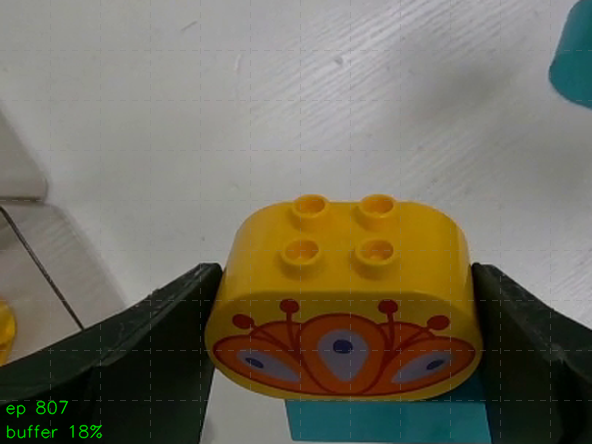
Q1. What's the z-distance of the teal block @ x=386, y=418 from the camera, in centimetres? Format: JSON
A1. {"value_cm": 14.6}

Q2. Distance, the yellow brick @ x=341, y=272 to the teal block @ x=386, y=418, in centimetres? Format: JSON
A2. {"value_cm": 4.9}

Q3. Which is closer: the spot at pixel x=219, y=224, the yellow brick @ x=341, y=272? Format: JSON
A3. {"value": "yellow brick @ x=341, y=272"}

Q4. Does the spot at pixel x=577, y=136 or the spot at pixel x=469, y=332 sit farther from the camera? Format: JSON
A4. {"value": "spot at pixel x=577, y=136"}

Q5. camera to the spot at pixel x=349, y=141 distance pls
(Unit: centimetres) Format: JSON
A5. {"value_cm": 31.5}

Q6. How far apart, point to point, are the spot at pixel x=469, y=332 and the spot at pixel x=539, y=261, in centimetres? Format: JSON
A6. {"value_cm": 22.1}

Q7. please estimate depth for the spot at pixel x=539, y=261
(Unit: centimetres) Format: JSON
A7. {"value_cm": 31.7}

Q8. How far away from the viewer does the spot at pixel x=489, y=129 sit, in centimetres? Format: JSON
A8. {"value_cm": 31.5}

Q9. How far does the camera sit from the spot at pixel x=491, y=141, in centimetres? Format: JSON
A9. {"value_cm": 31.5}

